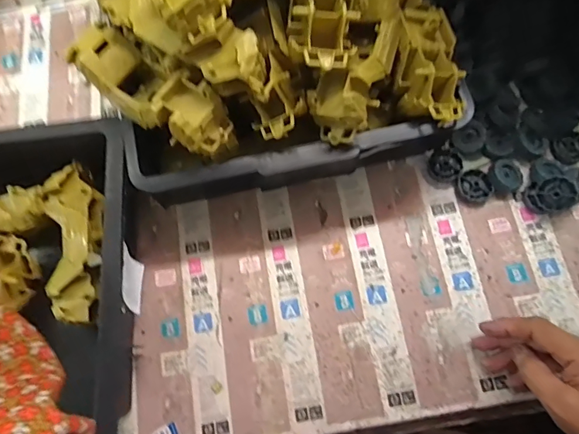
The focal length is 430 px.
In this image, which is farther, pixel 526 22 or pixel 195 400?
pixel 526 22

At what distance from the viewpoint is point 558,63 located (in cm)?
51.3

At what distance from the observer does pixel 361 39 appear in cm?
42.2

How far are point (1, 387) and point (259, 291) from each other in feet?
0.924

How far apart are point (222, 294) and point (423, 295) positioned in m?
0.219

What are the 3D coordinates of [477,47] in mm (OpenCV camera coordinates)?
(213, -193, 498)

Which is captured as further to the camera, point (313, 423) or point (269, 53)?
point (313, 423)

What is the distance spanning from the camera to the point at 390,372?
0.451 metres

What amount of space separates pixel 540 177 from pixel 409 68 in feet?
0.653

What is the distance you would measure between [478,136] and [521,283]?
16.9cm

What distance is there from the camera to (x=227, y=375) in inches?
17.74

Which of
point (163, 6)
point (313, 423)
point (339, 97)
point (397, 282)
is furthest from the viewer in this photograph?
point (397, 282)

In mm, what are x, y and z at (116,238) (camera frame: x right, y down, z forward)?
(-162, 20, 399)

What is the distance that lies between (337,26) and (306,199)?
0.202m

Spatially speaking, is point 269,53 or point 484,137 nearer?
point 269,53

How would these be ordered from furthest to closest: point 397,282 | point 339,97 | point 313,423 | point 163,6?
point 397,282 > point 313,423 > point 339,97 > point 163,6

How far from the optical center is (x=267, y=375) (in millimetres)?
451

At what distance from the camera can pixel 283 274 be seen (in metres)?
0.482

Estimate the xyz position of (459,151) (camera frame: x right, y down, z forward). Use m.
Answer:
(0.194, -0.075, 0.502)

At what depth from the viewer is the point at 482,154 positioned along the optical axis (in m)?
0.508

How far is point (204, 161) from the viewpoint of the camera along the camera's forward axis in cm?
45.4

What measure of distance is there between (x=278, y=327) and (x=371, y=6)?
329mm

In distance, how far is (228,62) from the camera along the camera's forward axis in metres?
0.361
